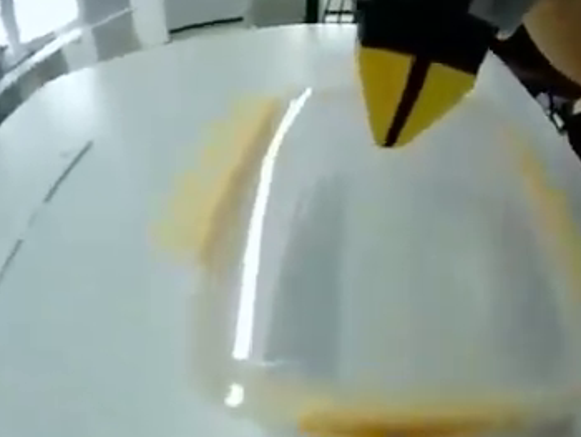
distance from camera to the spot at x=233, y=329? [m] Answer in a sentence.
Relative to the camera, the spot at x=233, y=329 sits at a depth of 0.181 metres.
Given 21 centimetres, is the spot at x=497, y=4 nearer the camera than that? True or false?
True.
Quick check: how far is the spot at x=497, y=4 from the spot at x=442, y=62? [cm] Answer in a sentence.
In the real scene, the spot at x=497, y=4 and the spot at x=442, y=62 are separated by 3.3 centimetres, point to point.
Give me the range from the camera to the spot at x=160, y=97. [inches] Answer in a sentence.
In this image, the depth of the spot at x=160, y=97 is roughly 17.7 inches.
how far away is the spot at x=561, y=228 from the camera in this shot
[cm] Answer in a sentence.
In this image, the depth of the spot at x=561, y=228 is roughly 20.2 centimetres.
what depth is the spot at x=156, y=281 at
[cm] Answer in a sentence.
From the lens, the spot at x=156, y=281 is about 21.3 centimetres away.
